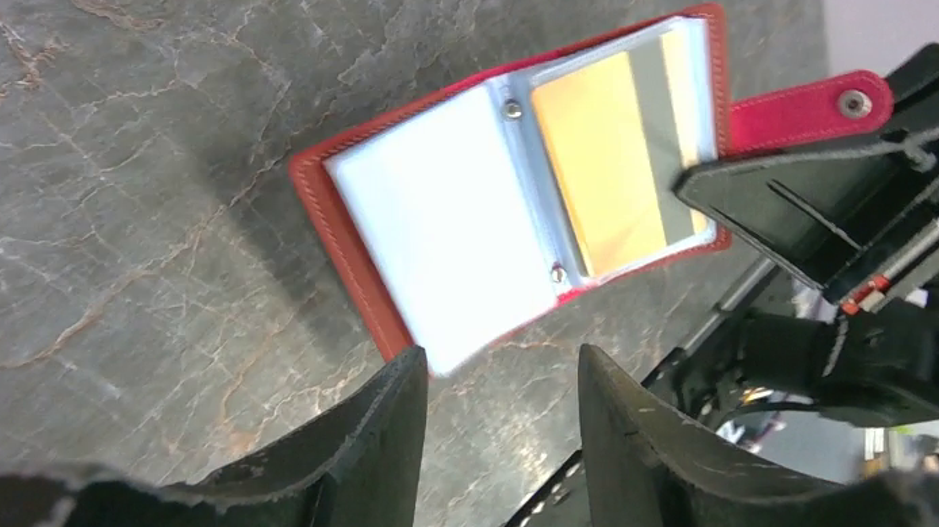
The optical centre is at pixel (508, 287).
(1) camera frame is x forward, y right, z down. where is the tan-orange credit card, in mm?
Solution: [207, 40, -57]
